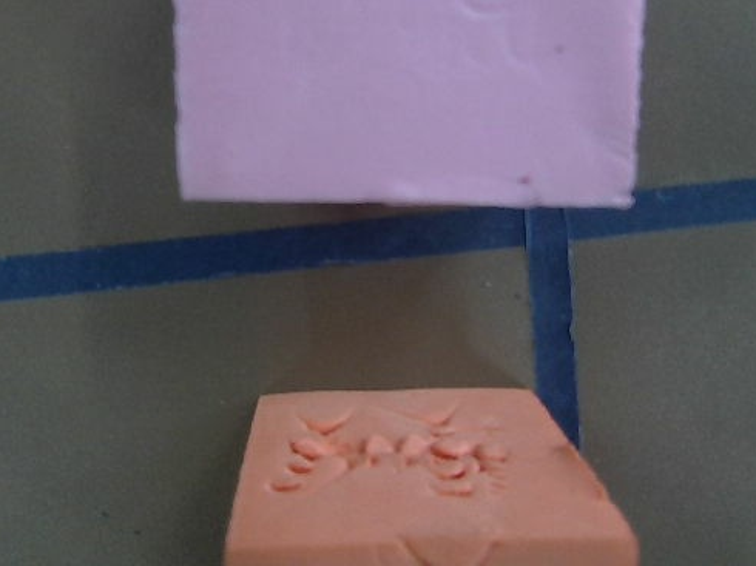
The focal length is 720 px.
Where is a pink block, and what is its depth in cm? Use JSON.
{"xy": [401, 10], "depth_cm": 9.4}
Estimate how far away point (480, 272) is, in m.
0.160
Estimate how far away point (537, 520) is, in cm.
11.1
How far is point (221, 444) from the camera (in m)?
0.162
